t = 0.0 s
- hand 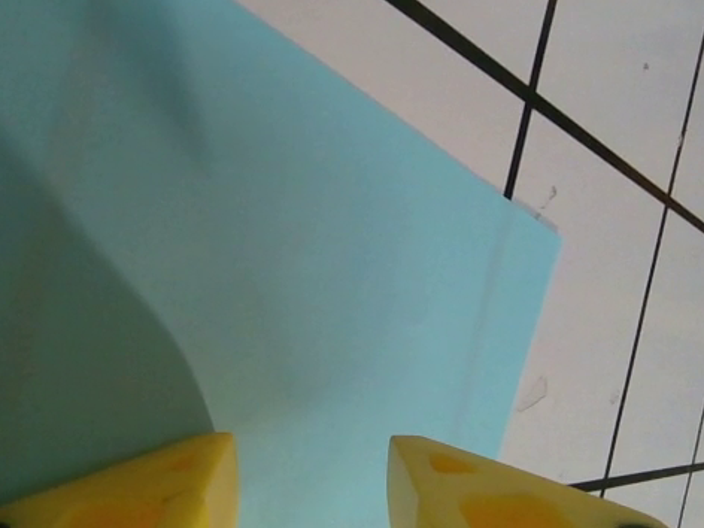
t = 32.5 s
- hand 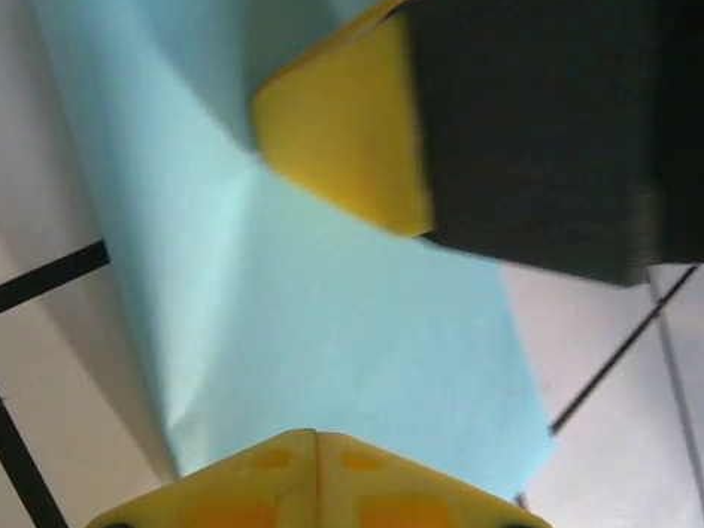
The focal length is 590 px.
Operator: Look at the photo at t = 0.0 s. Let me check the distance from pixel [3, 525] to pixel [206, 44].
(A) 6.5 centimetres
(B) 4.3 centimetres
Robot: A
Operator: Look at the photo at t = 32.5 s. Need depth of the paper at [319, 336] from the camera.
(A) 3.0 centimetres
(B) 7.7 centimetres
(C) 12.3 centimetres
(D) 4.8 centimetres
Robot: C
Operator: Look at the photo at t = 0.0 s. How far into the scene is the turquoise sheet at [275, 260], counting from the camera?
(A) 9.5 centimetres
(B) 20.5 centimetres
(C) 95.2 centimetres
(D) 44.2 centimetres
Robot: A
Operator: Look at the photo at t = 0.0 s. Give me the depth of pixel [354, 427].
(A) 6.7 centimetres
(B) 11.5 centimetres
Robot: B
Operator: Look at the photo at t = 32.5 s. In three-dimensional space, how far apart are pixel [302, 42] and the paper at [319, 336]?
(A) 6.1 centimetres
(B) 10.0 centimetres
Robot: A
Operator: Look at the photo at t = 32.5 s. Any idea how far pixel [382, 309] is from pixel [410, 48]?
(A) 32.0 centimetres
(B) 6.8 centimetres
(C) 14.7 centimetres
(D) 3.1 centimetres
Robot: B
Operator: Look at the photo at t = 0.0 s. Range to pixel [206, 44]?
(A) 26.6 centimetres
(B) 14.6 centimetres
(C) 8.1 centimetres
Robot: C
